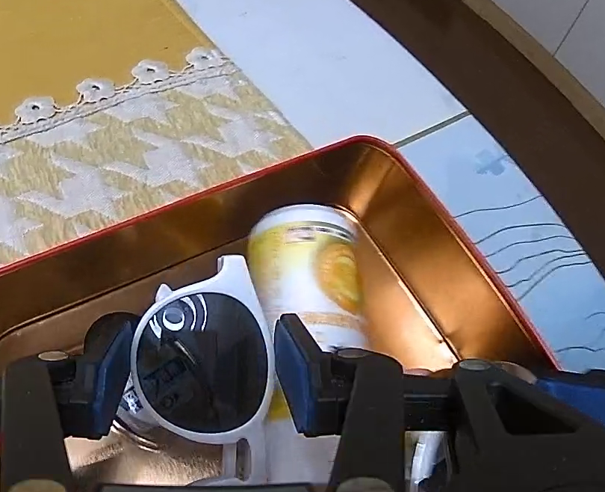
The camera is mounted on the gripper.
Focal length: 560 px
How far into the scene is the spot at pixel 432,402, counting from the camera (cm)?
Answer:
9.8 cm.
From this vantage point, how far off is the spot at pixel 526,129 (cm)?
Answer:
157.3 cm.
How far into the scene is the spot at pixel 20,214, counting from the camera (cm)?
Answer:
23.1 cm.
